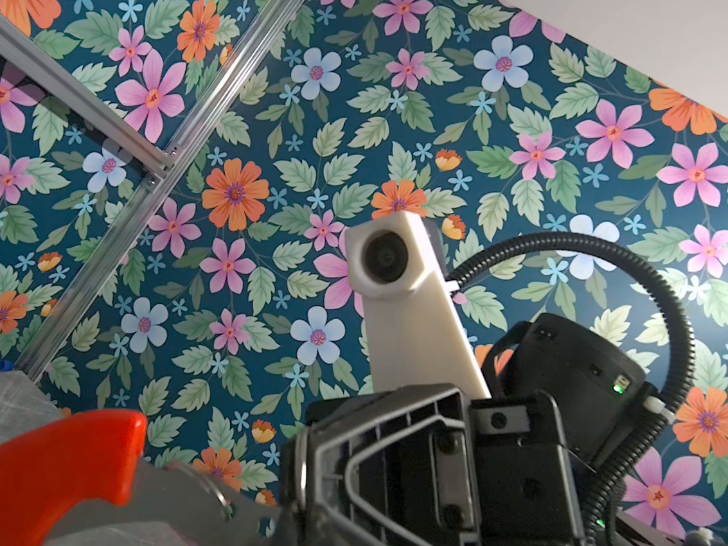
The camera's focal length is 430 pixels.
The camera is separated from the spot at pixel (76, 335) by 70 cm.
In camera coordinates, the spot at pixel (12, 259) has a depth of 55 cm.
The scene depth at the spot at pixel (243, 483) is 66 cm.
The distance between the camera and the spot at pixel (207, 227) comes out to 72 cm.
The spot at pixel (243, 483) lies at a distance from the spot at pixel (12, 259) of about 46 cm.
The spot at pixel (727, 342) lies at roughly 67 cm from the camera.
